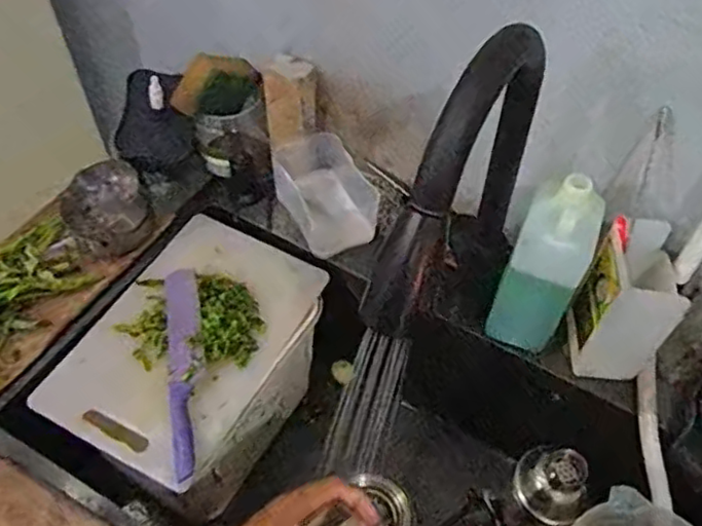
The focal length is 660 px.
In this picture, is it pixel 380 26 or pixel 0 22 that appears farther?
pixel 380 26

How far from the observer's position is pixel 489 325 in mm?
741

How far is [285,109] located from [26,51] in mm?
305

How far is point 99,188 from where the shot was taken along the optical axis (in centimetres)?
82.5

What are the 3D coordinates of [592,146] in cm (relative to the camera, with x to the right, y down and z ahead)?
(24.9, -12.0, 67.4)

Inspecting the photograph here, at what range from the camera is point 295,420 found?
925 millimetres

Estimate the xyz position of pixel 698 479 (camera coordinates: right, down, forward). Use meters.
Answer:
(0.356, 0.222, 0.668)

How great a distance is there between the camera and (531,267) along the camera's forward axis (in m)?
0.644

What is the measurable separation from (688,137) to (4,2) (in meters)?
0.605

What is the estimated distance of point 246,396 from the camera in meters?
0.713

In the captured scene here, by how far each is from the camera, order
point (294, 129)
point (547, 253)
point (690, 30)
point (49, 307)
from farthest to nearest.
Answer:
point (294, 129) > point (49, 307) > point (547, 253) > point (690, 30)

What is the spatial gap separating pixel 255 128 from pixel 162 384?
0.369m

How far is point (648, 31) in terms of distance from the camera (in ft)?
1.832

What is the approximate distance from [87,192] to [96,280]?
117 millimetres

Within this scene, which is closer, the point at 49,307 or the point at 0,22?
the point at 0,22

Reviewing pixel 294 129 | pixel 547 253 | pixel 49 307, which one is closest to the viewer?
pixel 547 253

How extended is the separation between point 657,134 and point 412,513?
544mm

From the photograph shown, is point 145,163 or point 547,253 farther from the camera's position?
point 145,163

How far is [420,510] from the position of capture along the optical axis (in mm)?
851

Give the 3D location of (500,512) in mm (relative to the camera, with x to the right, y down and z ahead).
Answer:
(191, 319, 842)

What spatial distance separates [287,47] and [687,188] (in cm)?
47.3

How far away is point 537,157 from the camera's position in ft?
2.343

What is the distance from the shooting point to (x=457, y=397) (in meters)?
0.918
